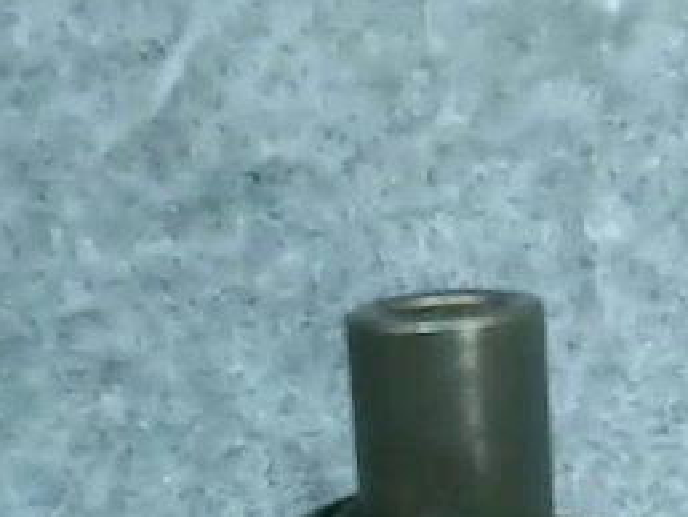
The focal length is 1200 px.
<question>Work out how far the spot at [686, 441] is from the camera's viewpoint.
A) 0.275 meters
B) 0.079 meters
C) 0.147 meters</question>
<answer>C) 0.147 meters</answer>
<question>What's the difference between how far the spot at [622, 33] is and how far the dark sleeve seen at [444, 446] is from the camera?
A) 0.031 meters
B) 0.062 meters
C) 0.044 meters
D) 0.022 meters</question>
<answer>C) 0.044 meters</answer>
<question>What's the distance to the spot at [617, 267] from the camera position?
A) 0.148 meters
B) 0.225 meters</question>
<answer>A) 0.148 meters</answer>
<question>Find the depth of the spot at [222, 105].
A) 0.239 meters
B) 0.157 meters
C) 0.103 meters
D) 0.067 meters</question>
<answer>B) 0.157 meters</answer>
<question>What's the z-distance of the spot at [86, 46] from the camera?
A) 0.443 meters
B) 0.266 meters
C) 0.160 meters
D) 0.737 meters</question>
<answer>C) 0.160 meters</answer>
